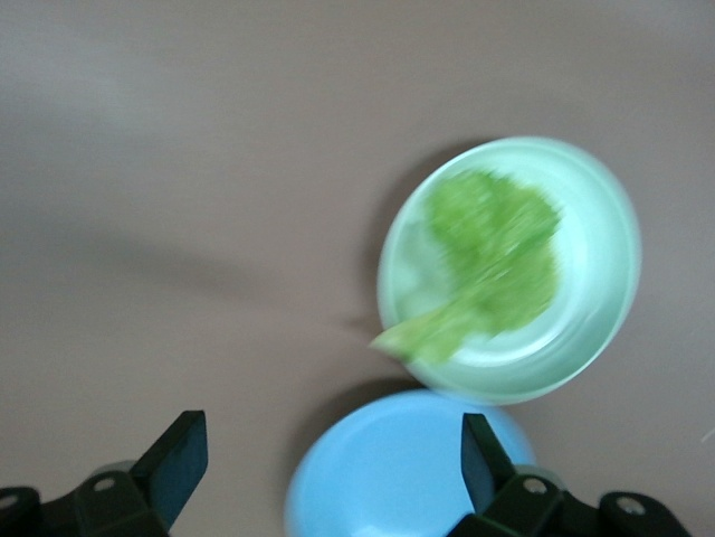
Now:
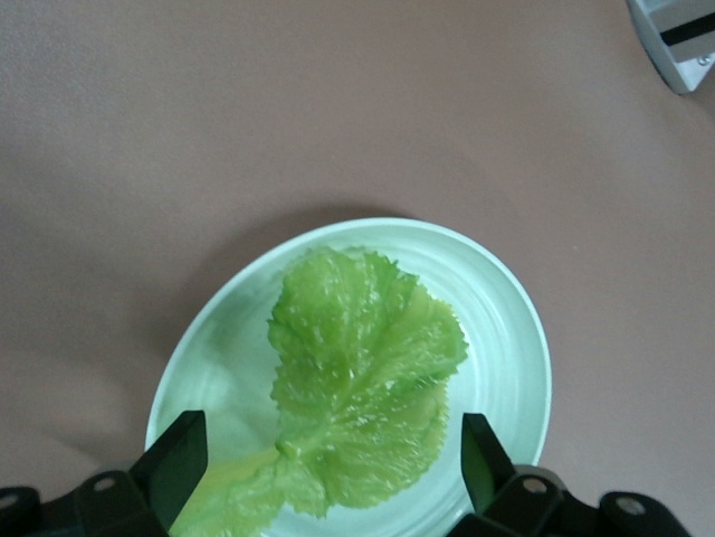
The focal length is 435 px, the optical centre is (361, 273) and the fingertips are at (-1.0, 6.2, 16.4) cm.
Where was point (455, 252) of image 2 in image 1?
[532, 153]
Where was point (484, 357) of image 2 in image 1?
[574, 217]
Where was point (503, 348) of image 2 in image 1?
[586, 206]
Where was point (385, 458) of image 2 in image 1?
[522, 295]
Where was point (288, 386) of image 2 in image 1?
[451, 265]
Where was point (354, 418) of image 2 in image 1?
[495, 270]
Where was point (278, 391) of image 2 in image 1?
[446, 269]
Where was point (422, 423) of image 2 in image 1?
[539, 270]
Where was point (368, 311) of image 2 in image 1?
[484, 206]
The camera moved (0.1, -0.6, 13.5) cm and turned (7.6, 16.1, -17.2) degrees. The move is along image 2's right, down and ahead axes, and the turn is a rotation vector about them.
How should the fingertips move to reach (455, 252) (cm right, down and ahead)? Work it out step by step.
In image 1: (532, 153)
Lens distortion: small
Corrected for the turn = (532, 153) rotated by (-7.6, -16.1, 17.2) degrees = (418, 252)
Parallax in x = 418 - 455 = -37 px
Pixels from centre = 418 - 361 = 57 px
Depth = (focal length * move right - pixels from centre * move ahead) / parallax = (435 * 0.1 - 57 * 13.5) / (-37) = (43.5 - 769.5) / (-37) = -726 / (-37) = 19.6 cm
Right of the camera = (x - centre x) * depth / focal length = (455 - 361) * 19.6 / 435 = 4.2 cm
Down from the camera = (y - centre y) * depth / focal length = (252 - 273) * 19.6 / 435 = -0.9 cm
Offset = (right, down, depth) - fingertips = (4.2, -0.9, 19.6) - (-1.0, 6.2, 16.4) = (5.2, -7.1, 3.2) cm
Would the fingertips close on that exact spot? no
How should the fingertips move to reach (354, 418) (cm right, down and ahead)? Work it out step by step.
In image 1: (495, 270)
Lens distortion: small
Corrected for the turn = (495, 270) rotated by (-7.6, -16.1, 17.2) degrees = (358, 347)
Parallax in y = 347 - 418 = -71 px
Pixels from centre = 347 - 273 = 74 px
Depth = (focal length * move down - pixels from centre * move ahead) / parallax = (435 * (-0.6) - 74 * 13.5) / (-71) = (-261 - 999) / (-71) = -1260 / (-71) = 17.7 cm
Right of the camera = (x - centre x) * depth / focal length = (354 - 361) * 17.7 / 435 = -0.3 cm
Down from the camera = (y - centre y) * depth / focal length = (418 - 273) * 17.7 / 435 = 5.9 cm
Offset = (right, down, depth) - fingertips = (-0.3, 5.9, 17.7) - (-1.0, 6.2, 16.4) = (0.7, -0.3, 1.3) cm
Would the fingertips close on that exact spot? maybe
